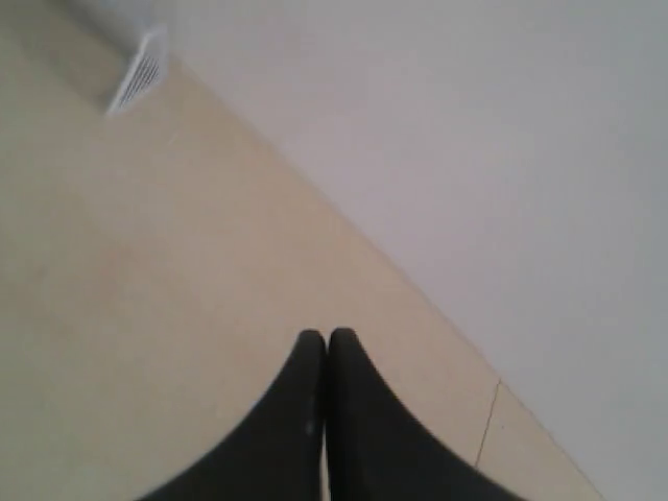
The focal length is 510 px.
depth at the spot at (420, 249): 63.0 centimeters
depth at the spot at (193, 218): 51.1 centimeters
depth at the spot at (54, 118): 47.1 centimeters
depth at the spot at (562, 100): 44.7 centimeters
